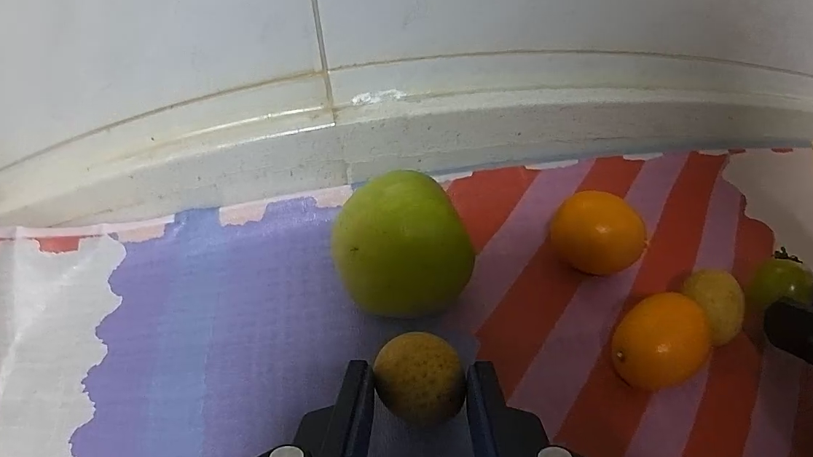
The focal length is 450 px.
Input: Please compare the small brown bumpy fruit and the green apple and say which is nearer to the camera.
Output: small brown bumpy fruit
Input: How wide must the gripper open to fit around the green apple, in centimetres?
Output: 4.1
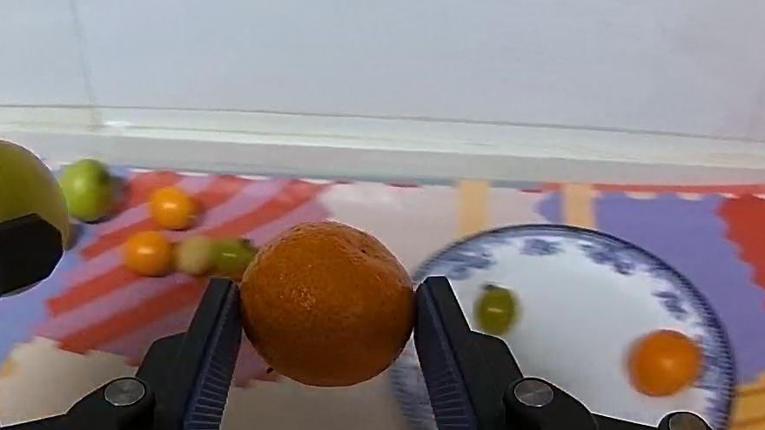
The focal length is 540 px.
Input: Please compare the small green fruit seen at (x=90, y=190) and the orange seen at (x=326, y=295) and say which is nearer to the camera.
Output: orange
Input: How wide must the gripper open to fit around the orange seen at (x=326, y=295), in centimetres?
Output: 3.5
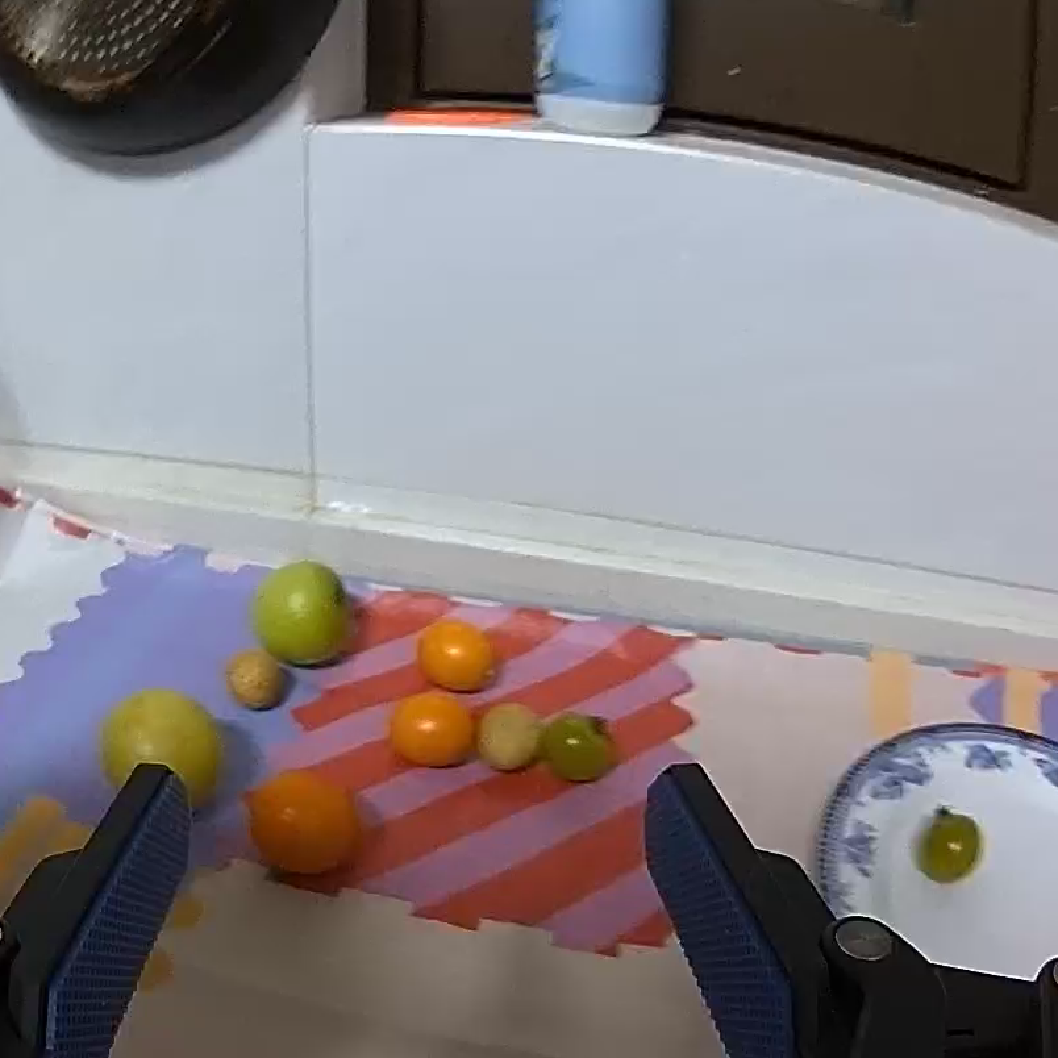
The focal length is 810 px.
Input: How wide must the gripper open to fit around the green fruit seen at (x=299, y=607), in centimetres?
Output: 4.7
